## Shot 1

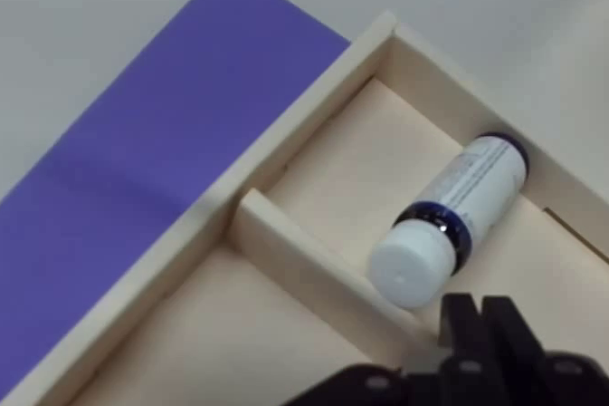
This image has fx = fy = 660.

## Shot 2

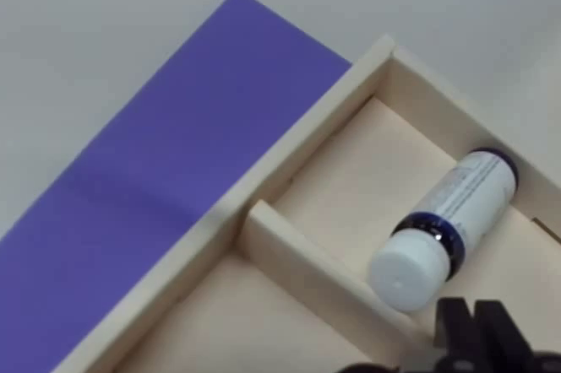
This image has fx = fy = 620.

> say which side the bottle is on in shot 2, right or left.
Right.
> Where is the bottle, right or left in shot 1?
Right.
